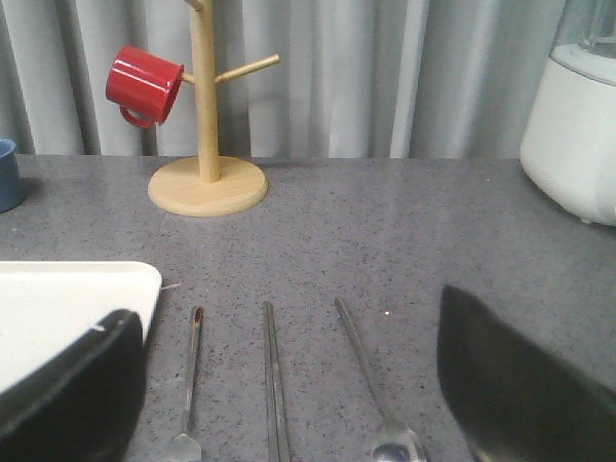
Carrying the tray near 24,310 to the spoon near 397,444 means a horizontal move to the right in the frame.
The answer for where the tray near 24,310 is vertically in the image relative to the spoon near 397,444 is up.
